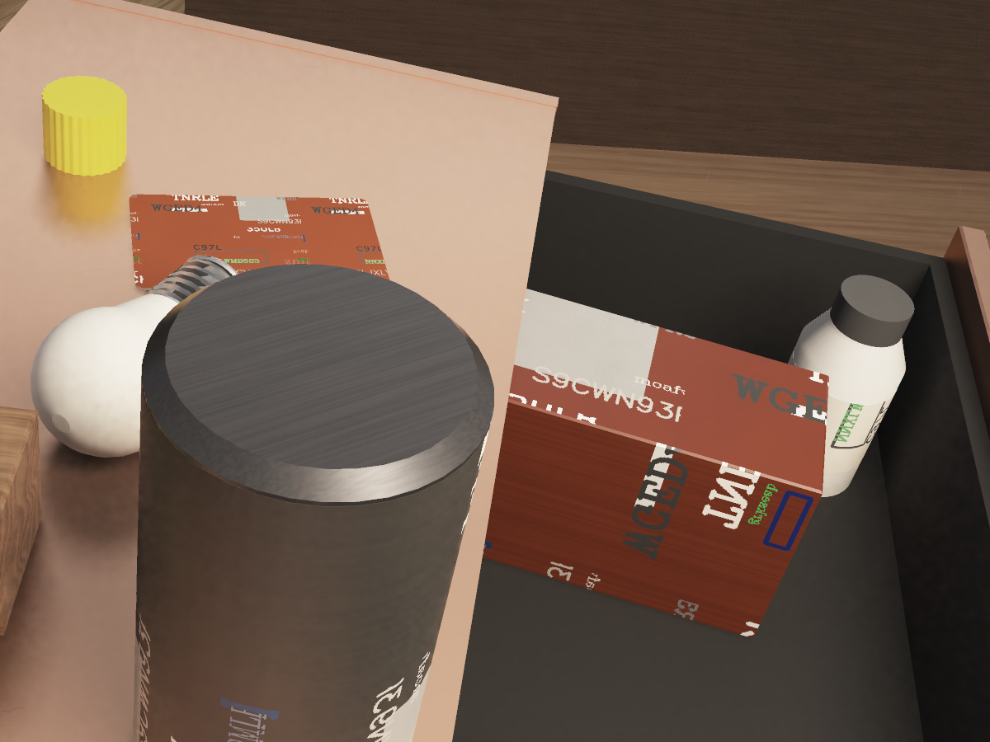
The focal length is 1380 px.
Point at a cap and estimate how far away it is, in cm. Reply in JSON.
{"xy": [84, 125], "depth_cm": 48.1}
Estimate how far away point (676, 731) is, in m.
0.48
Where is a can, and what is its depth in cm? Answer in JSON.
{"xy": [299, 505], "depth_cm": 23.5}
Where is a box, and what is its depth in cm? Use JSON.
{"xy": [655, 464], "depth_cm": 47.9}
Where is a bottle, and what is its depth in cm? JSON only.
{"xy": [855, 368], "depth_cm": 54.6}
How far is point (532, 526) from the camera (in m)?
0.51
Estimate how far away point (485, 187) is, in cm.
53.7
